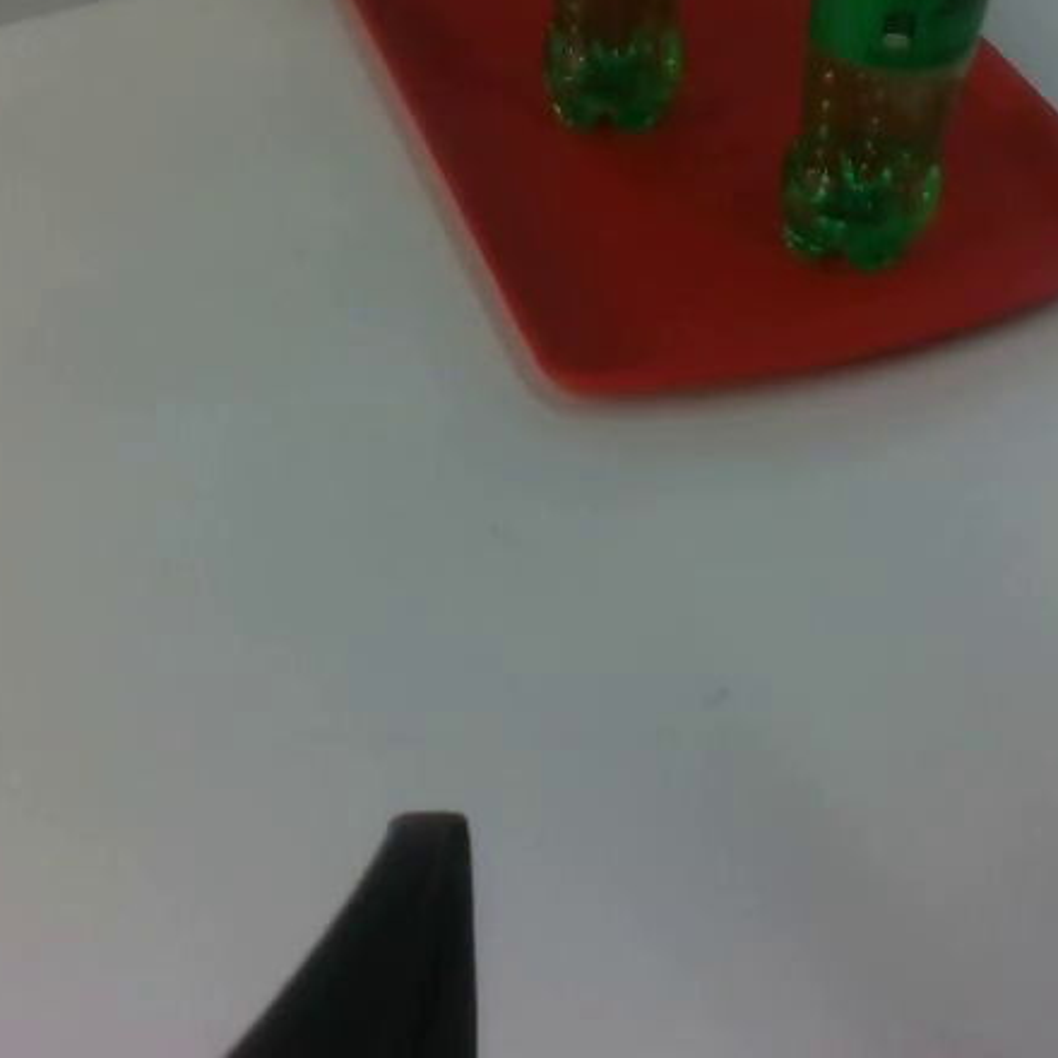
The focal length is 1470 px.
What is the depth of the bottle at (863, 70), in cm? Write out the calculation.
Real size ≈ 5.3 cm
Opposite edges: (809, 58), (957, 91)
Size in pixels = √((957 − 809)² + (91 − 58)²) = 152 px
Depth = focal length × real size ÷ size in pixels = 1470 × 5.3 ÷ 152 = 51.3 cm
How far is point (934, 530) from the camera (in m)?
0.504
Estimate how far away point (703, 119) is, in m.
0.648
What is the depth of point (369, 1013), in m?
0.085
